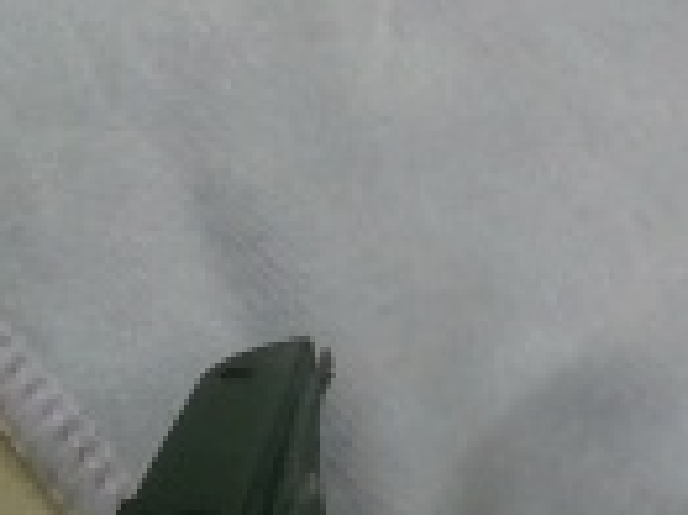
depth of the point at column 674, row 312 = 13.7 cm
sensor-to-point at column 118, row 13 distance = 14.3 cm
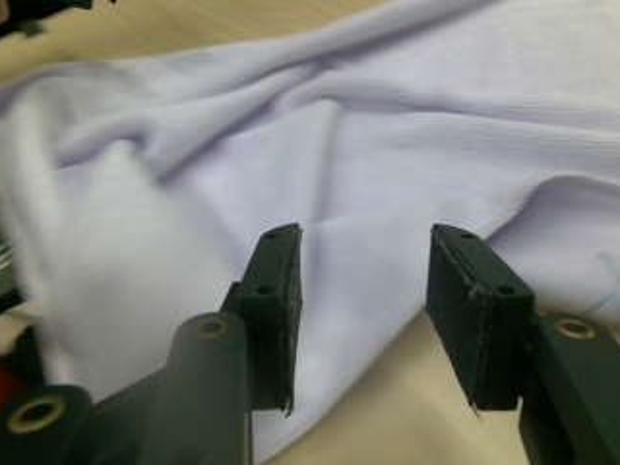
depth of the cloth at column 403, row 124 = 23.3 cm
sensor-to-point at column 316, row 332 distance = 17.7 cm
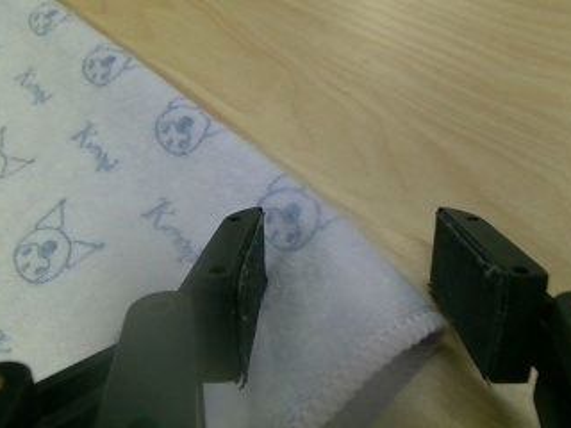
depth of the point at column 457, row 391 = 8.3 cm
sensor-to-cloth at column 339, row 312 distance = 9.1 cm
